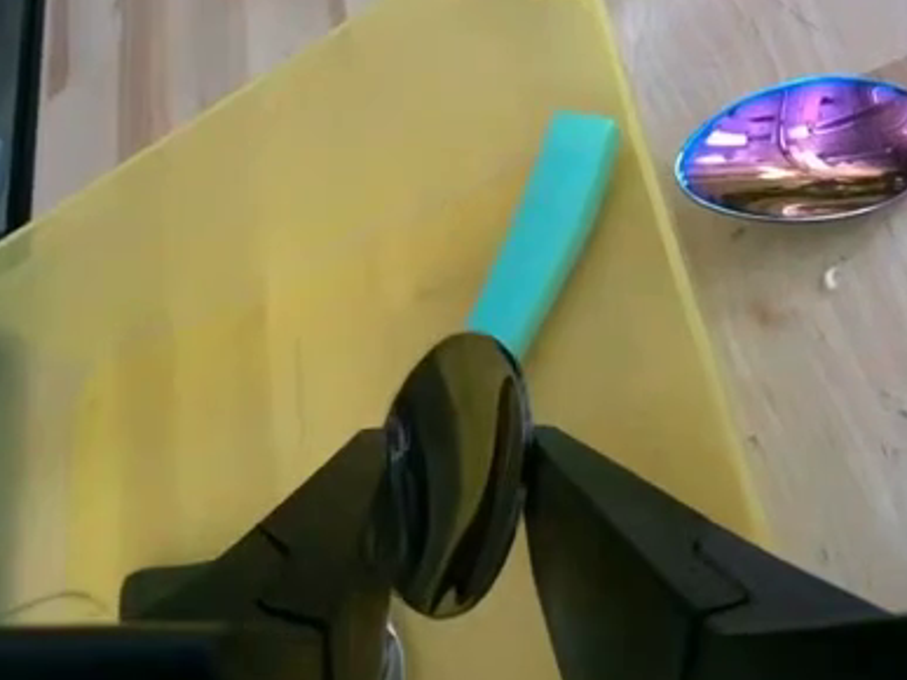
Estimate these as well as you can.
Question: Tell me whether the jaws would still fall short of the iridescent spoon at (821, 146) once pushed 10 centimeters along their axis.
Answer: no

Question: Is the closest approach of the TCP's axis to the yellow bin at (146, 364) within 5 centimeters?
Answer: no

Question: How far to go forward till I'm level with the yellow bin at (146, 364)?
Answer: Approx. 167 millimeters.

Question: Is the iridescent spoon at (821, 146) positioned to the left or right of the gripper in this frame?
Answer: That's right.

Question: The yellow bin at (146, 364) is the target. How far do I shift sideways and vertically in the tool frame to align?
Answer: To center the yellow bin at (146, 364) on the tool axis, the gripper moves 105 millimeters to the left and 53 millimeters down.

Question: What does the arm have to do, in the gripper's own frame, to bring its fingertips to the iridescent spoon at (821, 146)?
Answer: Move 77 millimeters to the right, 38 millimeters up and 66 millimeters forward.

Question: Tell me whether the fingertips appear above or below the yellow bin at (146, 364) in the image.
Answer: The fingertips appear below the yellow bin at (146, 364) in the image.

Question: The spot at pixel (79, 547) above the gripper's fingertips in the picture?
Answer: No.

